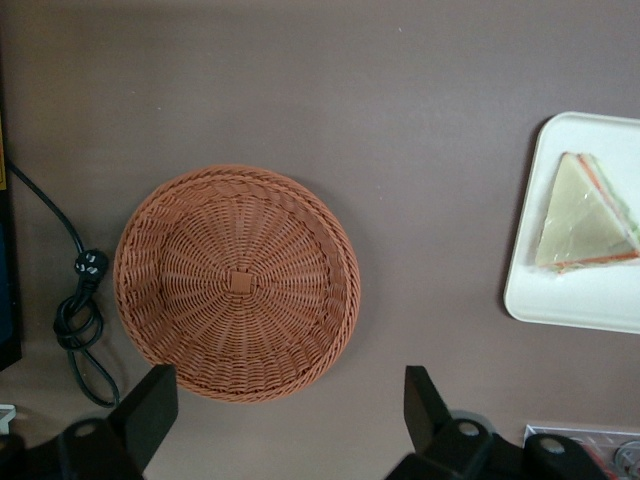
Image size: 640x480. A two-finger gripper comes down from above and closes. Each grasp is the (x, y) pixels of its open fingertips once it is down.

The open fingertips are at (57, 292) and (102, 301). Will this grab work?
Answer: Yes

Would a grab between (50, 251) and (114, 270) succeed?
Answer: No

